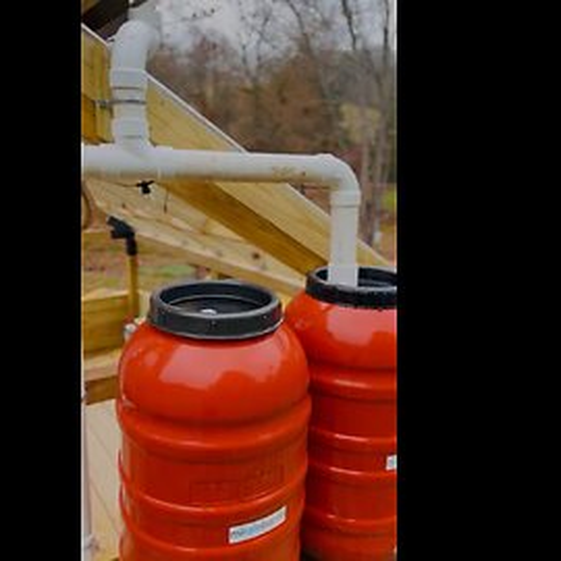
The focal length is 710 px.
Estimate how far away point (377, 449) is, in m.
2.322
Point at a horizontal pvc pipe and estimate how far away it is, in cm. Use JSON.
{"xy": [239, 173], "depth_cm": 229.2}
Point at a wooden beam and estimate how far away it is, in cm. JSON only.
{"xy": [223, 200], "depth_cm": 294.2}
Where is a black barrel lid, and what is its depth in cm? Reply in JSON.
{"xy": [215, 310], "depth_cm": 216.1}
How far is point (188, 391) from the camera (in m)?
1.933
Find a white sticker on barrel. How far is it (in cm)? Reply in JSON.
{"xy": [256, 528], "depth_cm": 208.0}
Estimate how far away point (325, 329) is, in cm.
226.1
